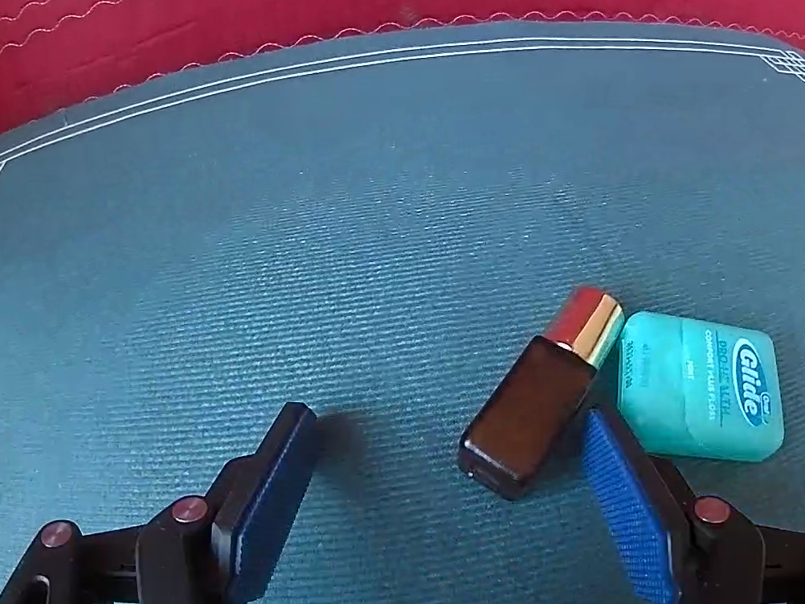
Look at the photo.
Verify: width of the small dark bottle > 0.8 centimeters? Yes or no?
=> yes
Find the real distance, not the image one, between the shiny metal cap at (590, 321) and the teal box at (696, 386). Use cm.
=> Somewhere around 3.4 centimeters.
What is the depth value of the shiny metal cap in cm?
=> The depth is 12.5 centimeters.
